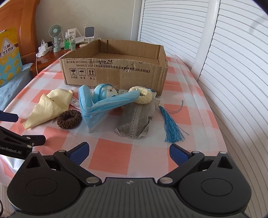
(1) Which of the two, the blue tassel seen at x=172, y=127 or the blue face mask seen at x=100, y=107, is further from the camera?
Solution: The blue tassel.
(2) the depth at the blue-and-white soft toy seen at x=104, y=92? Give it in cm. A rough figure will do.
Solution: 22 cm.
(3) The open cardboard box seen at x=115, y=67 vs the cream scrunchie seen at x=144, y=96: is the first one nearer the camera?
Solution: No.
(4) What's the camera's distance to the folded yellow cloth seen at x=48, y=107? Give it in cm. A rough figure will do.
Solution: 21 cm.
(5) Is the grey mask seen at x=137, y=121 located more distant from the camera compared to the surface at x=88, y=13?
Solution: No.
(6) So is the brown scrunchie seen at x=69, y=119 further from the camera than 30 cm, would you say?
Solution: No.
